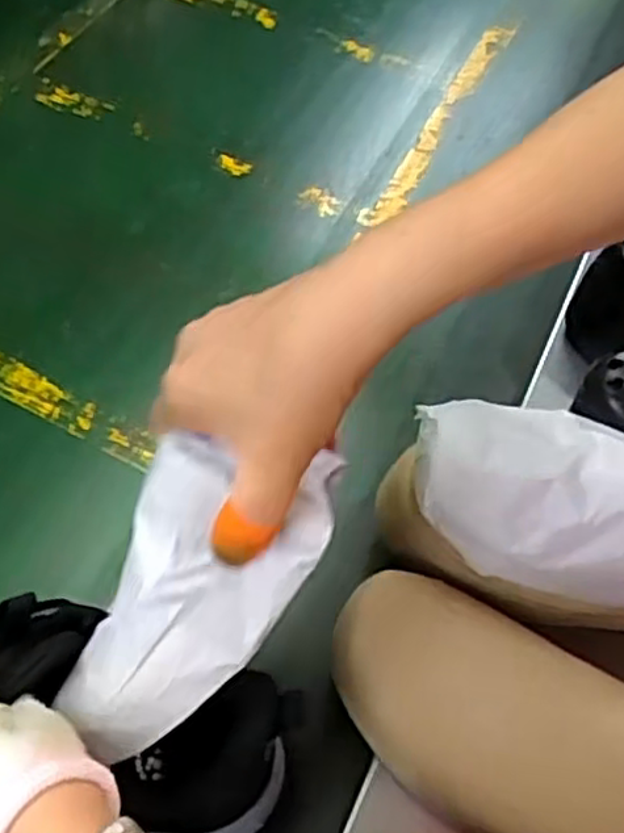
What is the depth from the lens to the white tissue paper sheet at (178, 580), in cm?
34.8
